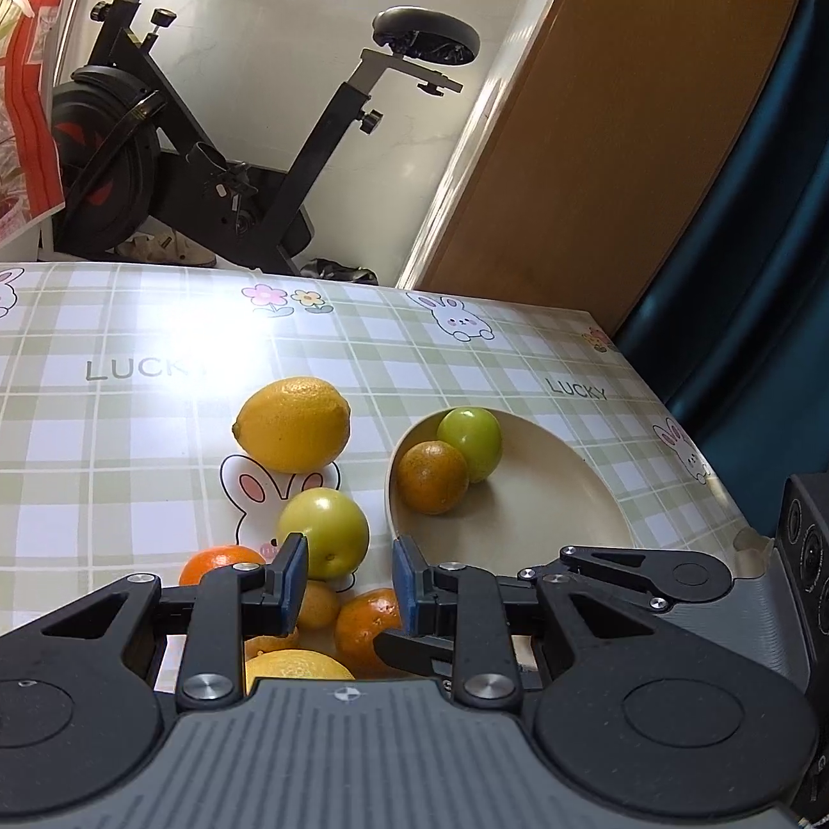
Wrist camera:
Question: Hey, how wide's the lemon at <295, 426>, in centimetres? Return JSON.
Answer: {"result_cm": 5.7}

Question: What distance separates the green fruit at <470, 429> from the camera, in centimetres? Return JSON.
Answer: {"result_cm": 29.3}

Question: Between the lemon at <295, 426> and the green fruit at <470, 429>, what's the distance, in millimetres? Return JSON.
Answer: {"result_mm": 113}

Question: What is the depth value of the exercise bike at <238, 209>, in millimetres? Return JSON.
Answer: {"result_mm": 924}

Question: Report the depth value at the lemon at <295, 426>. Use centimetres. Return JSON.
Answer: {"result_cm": 24.7}

